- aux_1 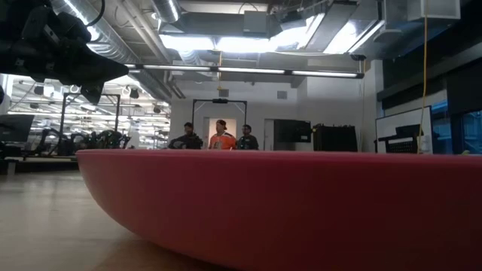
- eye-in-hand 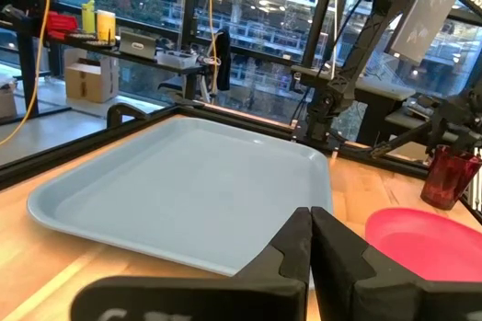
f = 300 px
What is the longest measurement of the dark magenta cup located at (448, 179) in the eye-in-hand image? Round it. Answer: 12 cm.
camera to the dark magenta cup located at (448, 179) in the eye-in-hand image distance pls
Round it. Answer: 59 cm.
